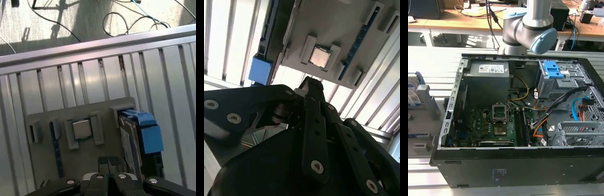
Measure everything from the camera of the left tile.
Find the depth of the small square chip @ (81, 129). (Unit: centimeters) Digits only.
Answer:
32.3
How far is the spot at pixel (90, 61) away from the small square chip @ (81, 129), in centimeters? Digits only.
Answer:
12.9
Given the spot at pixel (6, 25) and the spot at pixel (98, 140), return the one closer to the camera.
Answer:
spot at pixel (98, 140)
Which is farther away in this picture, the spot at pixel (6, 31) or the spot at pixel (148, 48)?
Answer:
spot at pixel (6, 31)
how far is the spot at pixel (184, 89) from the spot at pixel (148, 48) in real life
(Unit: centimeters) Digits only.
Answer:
10.7
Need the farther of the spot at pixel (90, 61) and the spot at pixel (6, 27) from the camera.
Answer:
spot at pixel (6, 27)
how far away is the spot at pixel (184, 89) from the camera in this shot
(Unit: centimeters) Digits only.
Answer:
34.9
